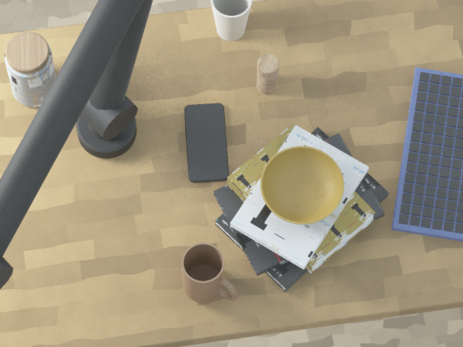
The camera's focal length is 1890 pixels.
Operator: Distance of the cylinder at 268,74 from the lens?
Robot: ~3.18 metres
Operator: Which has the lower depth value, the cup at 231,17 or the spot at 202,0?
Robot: The cup at 231,17
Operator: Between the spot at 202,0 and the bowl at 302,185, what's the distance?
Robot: ~1.25 metres
